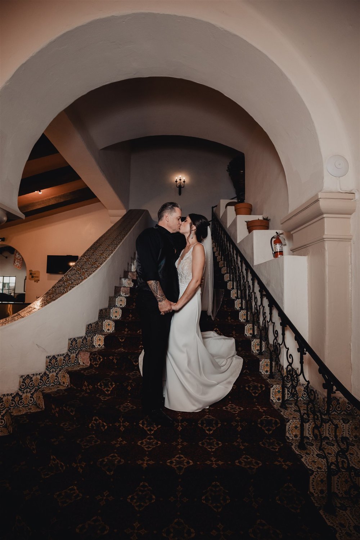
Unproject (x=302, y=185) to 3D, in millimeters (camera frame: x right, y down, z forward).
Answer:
(1197, -822, 2963)

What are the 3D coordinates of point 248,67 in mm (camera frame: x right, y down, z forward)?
(659, -1936, 2910)

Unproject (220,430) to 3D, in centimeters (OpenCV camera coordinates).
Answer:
(32, 125, 236)

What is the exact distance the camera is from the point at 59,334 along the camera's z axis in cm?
328

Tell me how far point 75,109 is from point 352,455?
201 inches

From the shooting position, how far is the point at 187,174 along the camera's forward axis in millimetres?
9086

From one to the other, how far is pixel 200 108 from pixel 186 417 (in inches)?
180

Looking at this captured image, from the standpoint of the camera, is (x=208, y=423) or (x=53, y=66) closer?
(x=208, y=423)

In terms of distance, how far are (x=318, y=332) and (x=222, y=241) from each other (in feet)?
12.2

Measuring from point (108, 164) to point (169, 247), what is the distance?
15.4ft

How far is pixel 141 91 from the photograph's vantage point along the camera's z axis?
15.4 ft

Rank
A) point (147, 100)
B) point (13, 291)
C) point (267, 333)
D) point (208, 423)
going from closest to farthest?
point (208, 423) < point (267, 333) < point (147, 100) < point (13, 291)

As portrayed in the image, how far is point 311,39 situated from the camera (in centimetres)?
255

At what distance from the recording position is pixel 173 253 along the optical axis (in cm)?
266

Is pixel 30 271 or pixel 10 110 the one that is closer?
pixel 10 110

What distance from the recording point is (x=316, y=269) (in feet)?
9.06

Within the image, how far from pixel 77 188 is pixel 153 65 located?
5523mm

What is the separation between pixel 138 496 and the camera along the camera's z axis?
188 cm

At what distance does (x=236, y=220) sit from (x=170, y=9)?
3.00 metres

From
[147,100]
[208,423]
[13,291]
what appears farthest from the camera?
[13,291]

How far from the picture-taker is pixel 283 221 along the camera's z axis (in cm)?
330

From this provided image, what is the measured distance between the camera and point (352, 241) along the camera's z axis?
260 centimetres

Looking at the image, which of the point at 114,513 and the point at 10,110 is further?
the point at 10,110
